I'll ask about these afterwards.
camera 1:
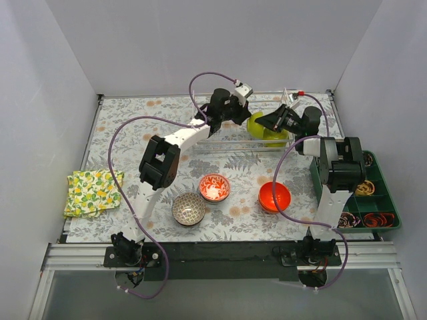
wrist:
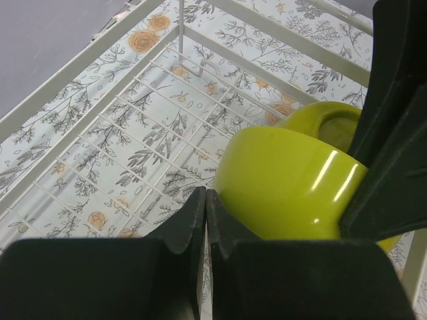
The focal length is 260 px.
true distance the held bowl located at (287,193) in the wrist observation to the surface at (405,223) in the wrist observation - 0.049 m
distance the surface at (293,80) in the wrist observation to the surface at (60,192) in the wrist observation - 0.301 m
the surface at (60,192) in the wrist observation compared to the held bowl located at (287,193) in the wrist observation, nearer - The held bowl located at (287,193) in the wrist observation
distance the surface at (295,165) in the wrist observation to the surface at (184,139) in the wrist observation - 0.181 m
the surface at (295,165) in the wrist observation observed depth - 0.125 m
